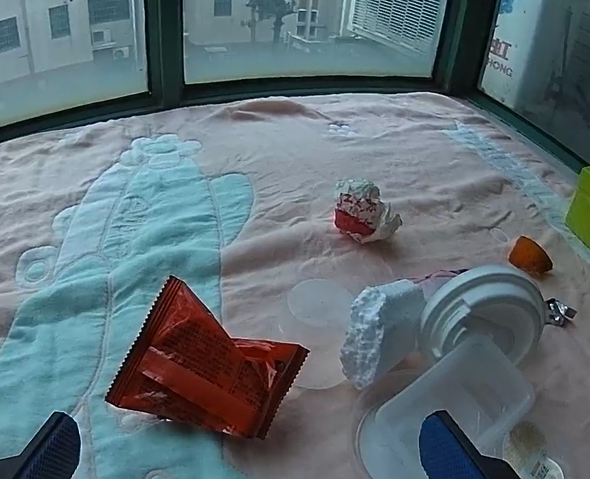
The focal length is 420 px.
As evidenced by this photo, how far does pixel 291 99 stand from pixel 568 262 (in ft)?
1.49

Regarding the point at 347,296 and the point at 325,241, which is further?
the point at 325,241

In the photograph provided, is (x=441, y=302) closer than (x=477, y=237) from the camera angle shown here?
Yes

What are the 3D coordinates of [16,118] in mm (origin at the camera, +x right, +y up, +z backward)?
(-423, 205, -531)

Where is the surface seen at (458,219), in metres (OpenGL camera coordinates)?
(0.183, 0.027, -0.447)

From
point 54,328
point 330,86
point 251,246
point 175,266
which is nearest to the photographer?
point 54,328

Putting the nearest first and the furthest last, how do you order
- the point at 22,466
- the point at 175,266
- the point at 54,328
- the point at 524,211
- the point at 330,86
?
the point at 22,466, the point at 54,328, the point at 175,266, the point at 524,211, the point at 330,86

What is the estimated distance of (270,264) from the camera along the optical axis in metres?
0.35

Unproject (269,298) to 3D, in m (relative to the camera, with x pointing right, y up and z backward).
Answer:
(-0.020, -0.045, -0.322)

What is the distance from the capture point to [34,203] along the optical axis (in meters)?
0.39

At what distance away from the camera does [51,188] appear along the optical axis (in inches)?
16.55

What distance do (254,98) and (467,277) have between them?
525 mm

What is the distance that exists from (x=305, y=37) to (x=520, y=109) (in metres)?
0.68

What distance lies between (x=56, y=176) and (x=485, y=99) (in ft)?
2.81

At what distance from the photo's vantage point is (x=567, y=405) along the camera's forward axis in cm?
26.6

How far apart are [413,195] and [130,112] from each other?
0.42 m

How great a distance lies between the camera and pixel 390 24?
0.75m

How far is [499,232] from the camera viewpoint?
44.1 centimetres

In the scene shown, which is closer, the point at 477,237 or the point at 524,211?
the point at 477,237

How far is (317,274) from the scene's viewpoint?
0.35 metres

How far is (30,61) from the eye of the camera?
1.632 ft

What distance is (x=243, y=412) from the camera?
0.21 m

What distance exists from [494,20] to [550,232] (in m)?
0.59
